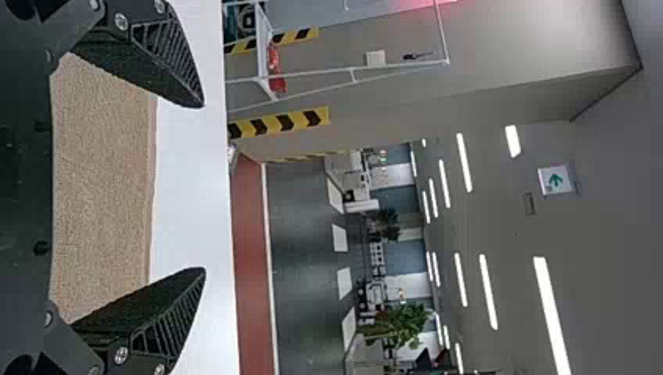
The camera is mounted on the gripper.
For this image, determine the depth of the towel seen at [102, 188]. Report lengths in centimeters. 35.1 cm.
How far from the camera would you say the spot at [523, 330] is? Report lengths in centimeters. 453.6 cm.
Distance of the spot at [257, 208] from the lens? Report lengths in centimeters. 300.1 cm.
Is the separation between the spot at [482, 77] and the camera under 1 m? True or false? False.
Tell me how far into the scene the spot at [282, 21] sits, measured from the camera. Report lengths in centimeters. 241.2 cm.
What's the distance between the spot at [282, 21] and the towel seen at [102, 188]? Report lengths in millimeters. 2380 mm.
